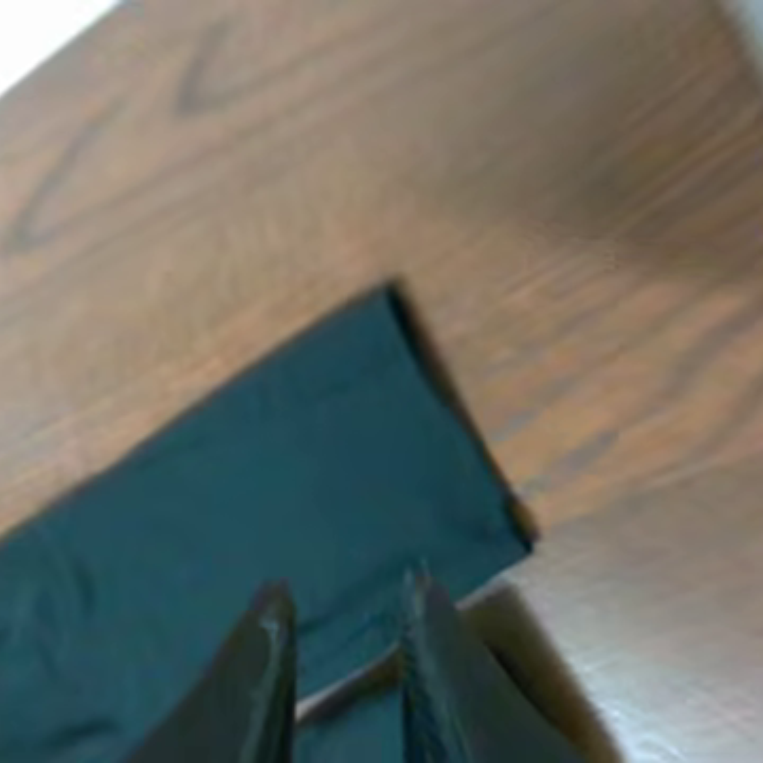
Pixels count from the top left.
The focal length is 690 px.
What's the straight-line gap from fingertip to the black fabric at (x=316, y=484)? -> 202 mm
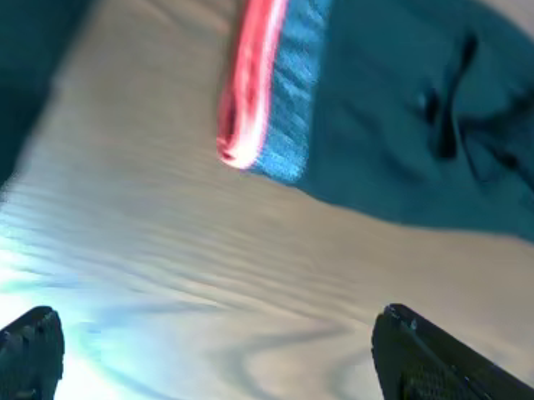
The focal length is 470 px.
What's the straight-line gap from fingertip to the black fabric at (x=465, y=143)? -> 366 mm
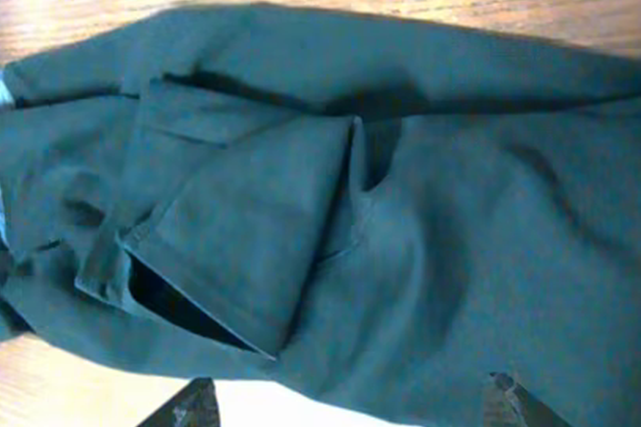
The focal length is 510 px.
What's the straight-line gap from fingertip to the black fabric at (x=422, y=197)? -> 140 mm
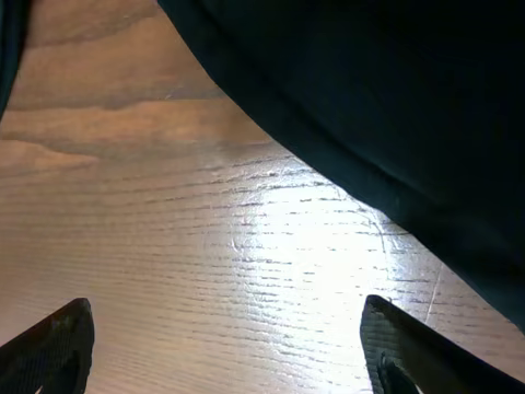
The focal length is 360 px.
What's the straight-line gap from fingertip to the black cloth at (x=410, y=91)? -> 79 mm
